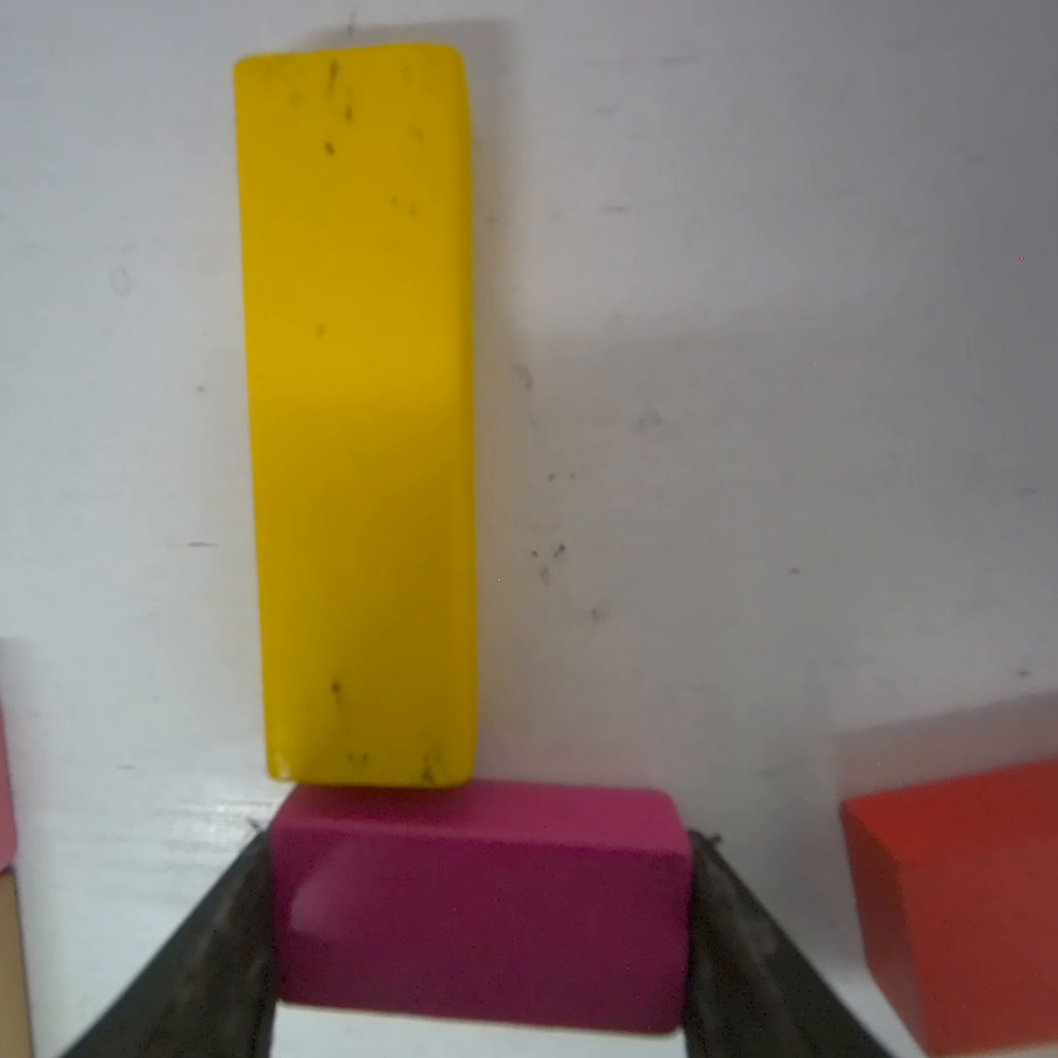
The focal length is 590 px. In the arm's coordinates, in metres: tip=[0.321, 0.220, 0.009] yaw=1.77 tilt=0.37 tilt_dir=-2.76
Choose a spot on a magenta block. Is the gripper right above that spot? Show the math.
Magenta block: pixel (491, 901)
Where the gripper would land: (495, 870)
Gap right in the picture ≈ 0.000 m
Gap up in the picture ≈ 0.005 m (measured parallel to the ground, though from here the point appears below the landing spot)
Picture right, in the arm's axes = (cos(yaw), sin(yaw)) = (cos(1.77), sin(1.77)) = (-0.198, 0.980)
Picture up, in the arm's axes = (-sin(yaw), cos(yaw)) = (-0.980, -0.198)
Move = gap right × picture right + gap up × picture up = 0.000 × (-0.198, 0.980) + 0.005 × (-0.980, -0.198) = (-0.005, -0.001) m
Target = tip + move = (0.321, 0.220) + (-0.005, -0.001) = (0.316, 0.219) m
Distance to move = √((-0.005)² + (-0.001)²) = 0.005 m
Lined up (within 0.02 m)? 0.005 < 0.02, so yes
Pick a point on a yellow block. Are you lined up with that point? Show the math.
Yellow block: pixel (350, 122)
Where the gripper would land: (495, 870)
Gap right in the picture ≈ -0.019 m
Gap up in the picture ≈ 0.101 m
Picture right, in the arm's axes = (cos(yaw), sin(yaw)) = (cos(1.77), sin(1.77)) = (-0.198, 0.980)
Picture up, in the arm's axes = (-sin(yaw), cos(yaw)) = (-0.980, -0.198)
Move = gap right × picture right + gap up × picture up = -0.019 × (-0.198, 0.980) + 0.101 × (-0.980, -0.198) = (-0.095, -0.039) m
Target = tip + move = (0.321, 0.220) + (-0.095, -0.039) = (0.226, 0.181) m
Distance to move = √((-0.095)² + (-0.039)²) = 0.103 m
Lined up (within 0.02 m)? 0.103 ≥ 0.02, so no
